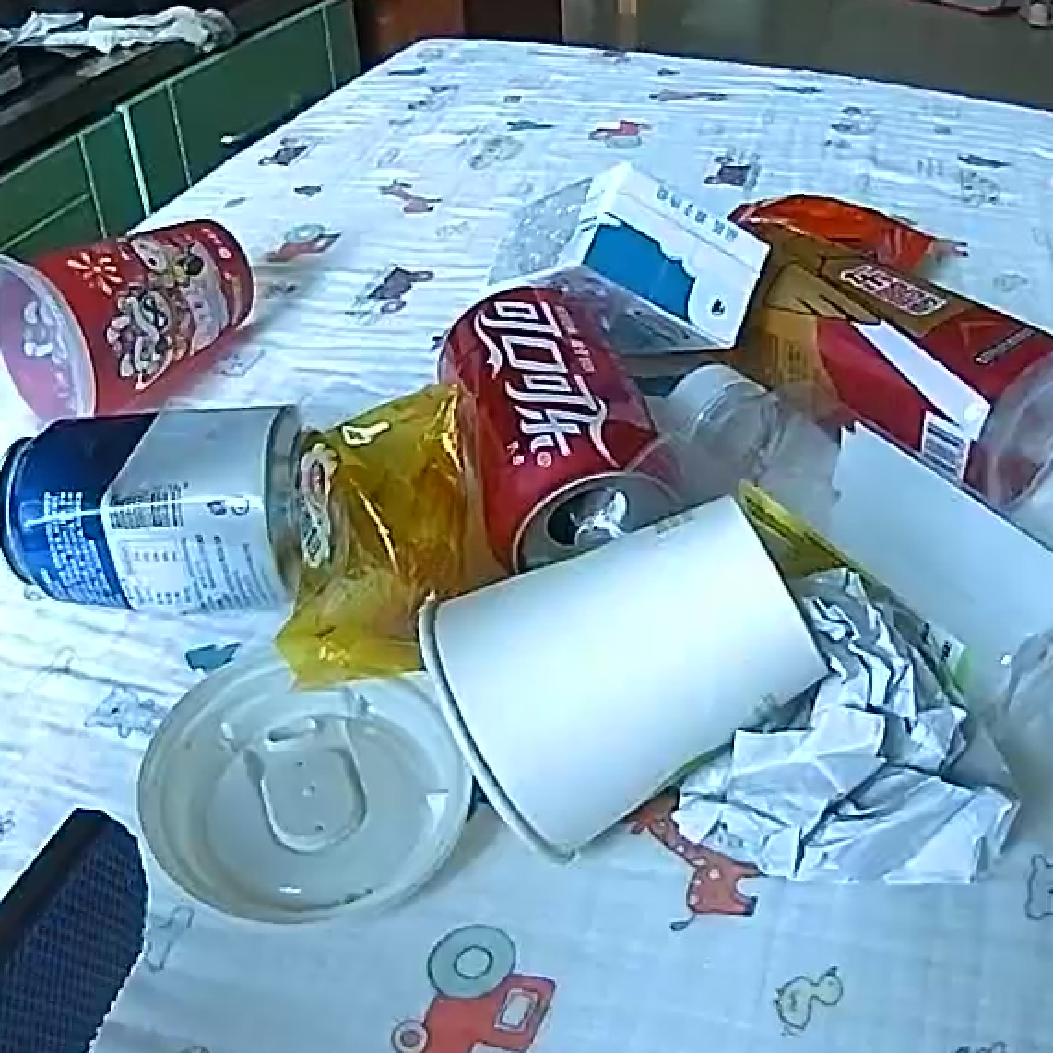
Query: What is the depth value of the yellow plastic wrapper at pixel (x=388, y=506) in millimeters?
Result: 332 mm
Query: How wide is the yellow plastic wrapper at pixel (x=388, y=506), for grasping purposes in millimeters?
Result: 52 mm
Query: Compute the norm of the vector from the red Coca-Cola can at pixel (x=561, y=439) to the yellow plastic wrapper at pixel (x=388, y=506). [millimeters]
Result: 55 mm
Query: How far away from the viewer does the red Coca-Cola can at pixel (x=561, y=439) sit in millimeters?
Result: 333 mm
